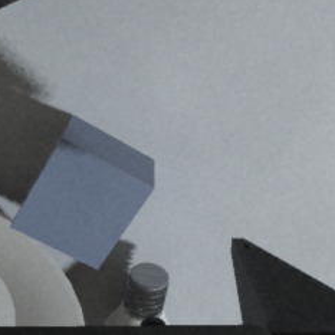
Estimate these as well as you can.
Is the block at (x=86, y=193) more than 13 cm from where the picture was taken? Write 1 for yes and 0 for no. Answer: 1
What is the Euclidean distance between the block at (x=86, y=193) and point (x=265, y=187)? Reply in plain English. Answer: ~7.5 cm
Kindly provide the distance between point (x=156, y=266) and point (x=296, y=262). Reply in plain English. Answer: 6.4 cm
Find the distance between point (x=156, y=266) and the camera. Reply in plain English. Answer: Maybe 20.1 cm.
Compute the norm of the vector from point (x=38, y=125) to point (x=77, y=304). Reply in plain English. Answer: Roughly 7.6 cm.
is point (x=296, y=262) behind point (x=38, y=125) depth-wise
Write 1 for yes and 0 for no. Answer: 1
